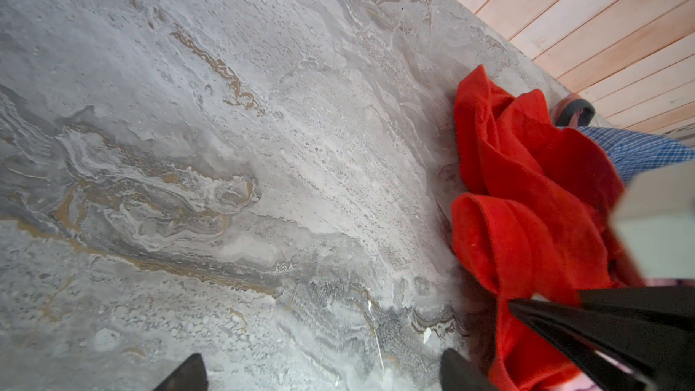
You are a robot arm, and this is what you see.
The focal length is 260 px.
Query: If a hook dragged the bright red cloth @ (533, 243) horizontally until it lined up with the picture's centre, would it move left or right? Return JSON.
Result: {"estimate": "left"}
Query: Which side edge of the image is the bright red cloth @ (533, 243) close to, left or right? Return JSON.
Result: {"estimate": "right"}
